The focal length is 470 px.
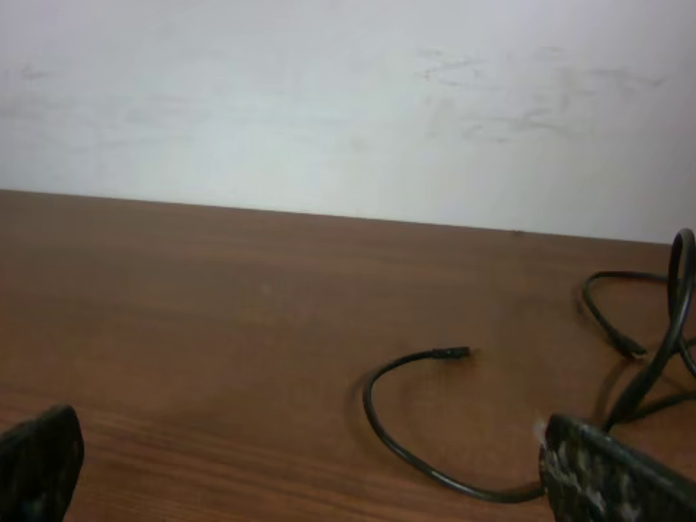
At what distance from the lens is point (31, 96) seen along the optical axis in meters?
0.629

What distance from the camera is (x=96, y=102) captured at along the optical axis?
2.034 ft

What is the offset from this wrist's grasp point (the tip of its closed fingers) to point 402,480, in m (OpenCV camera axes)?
(0.039, 0.099, 0.194)

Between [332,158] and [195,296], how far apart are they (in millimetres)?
262

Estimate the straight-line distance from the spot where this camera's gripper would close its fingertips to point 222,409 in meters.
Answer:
0.262

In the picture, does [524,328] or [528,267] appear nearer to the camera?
[524,328]

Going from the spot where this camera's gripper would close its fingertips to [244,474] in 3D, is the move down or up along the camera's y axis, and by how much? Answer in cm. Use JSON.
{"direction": "down", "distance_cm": 9.7}

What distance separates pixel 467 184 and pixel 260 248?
27.1 cm

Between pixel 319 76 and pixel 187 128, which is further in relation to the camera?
pixel 187 128

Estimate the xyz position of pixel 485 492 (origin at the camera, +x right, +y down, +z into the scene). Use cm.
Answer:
(8.1, 13.7, 28.3)

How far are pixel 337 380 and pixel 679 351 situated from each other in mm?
282

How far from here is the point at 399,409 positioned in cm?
34.1

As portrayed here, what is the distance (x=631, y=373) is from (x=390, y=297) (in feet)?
0.680

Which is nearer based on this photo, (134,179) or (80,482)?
(80,482)

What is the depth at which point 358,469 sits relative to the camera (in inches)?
11.60

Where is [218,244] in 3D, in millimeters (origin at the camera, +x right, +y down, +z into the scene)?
(-157, -20, 561)

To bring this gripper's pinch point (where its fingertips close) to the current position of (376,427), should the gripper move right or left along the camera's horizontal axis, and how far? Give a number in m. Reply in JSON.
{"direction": "right", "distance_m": 0.025}

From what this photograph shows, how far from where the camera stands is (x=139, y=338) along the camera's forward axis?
1.306ft

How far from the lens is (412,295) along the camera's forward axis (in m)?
0.476

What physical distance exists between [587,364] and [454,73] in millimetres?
342

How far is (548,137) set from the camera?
0.562m

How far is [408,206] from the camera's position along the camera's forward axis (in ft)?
2.056

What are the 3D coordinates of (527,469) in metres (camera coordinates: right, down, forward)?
(0.111, 0.130, 0.300)

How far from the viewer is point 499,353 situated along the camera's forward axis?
0.401 meters

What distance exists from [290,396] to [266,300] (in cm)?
13.2

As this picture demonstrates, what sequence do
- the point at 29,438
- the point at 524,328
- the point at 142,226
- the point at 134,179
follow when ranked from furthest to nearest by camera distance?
the point at 134,179
the point at 142,226
the point at 524,328
the point at 29,438

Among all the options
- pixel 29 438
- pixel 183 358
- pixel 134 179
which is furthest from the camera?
pixel 134 179
